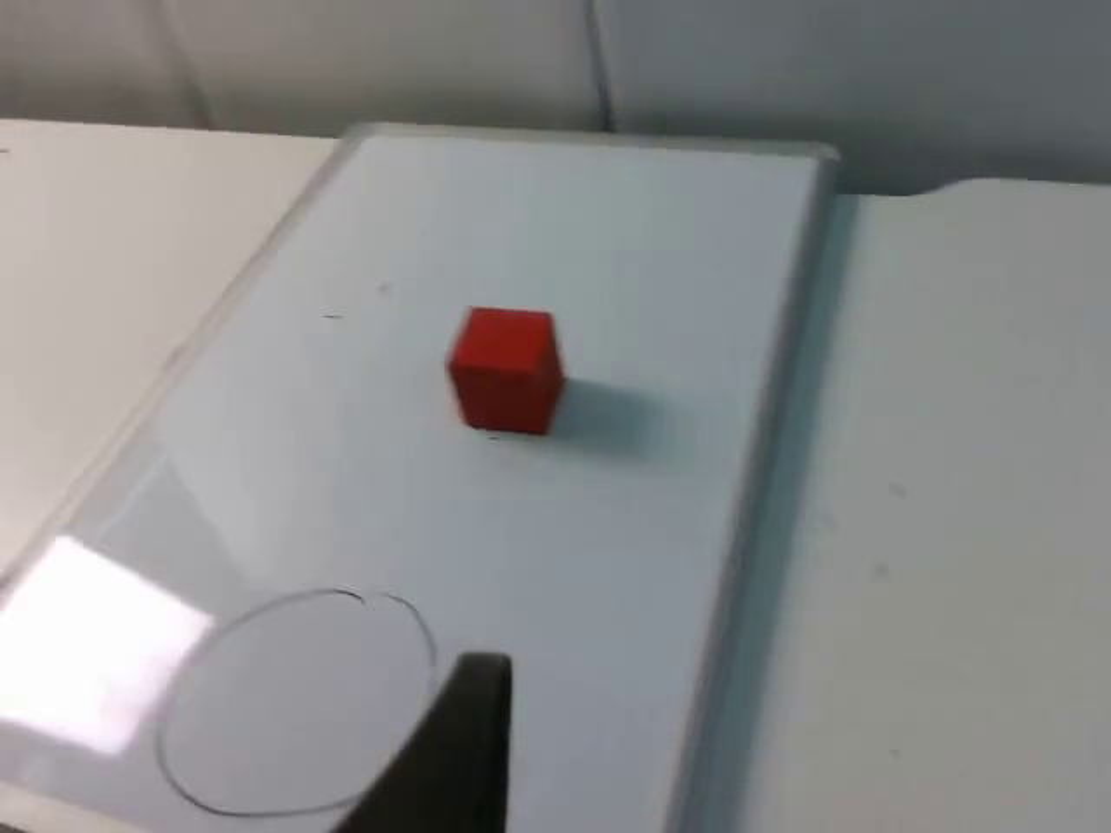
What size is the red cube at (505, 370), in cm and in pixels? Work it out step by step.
Actual size ≈ 6.7 cm
Edges: (501, 429), (510, 311)
Apparent size = √((510 − 501)² + (429 − 311)²) = 118 px
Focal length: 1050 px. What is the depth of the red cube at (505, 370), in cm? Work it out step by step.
Distance = focal length × actual size / apparent size = 1050 × 6.7 / 118 = 59.6 cm
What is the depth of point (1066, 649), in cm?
46.6
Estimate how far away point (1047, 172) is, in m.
0.744
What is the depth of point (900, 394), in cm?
58.5
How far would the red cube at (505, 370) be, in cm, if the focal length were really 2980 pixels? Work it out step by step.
Distance = focal length × actual size / apparent size = 2980 × 6.7 / 118 = 169.2 cm
